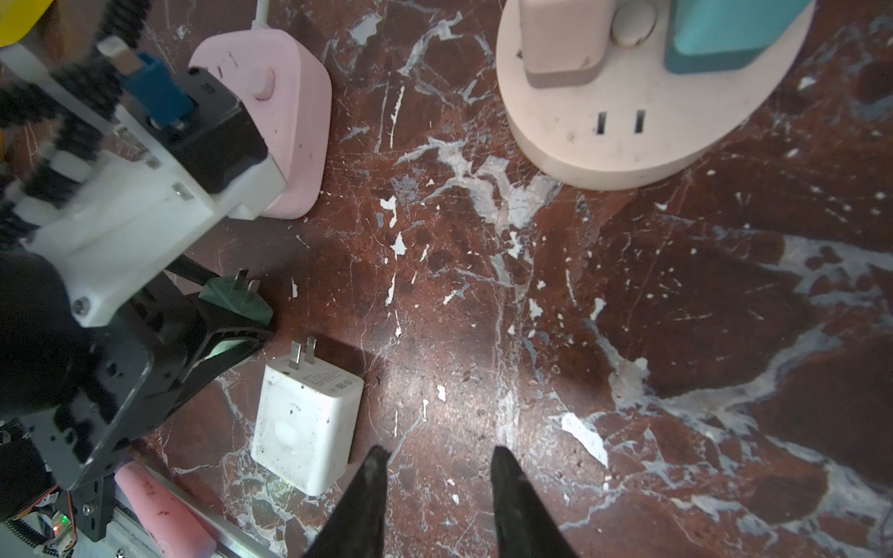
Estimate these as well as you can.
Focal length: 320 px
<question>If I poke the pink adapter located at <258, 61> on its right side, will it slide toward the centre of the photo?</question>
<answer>No</answer>
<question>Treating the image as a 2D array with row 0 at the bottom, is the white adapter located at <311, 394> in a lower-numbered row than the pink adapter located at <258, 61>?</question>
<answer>Yes</answer>
